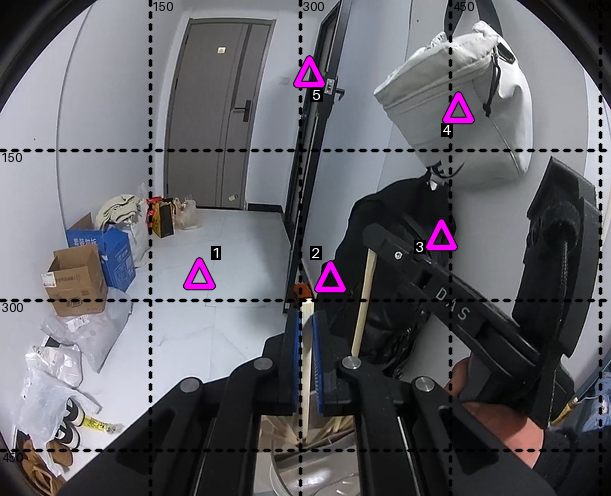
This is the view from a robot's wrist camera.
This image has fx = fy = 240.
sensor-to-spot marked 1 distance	1266 millimeters
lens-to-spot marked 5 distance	1702 millimeters
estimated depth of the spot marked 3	337 millimeters
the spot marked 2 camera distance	528 millimeters
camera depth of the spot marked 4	178 millimeters
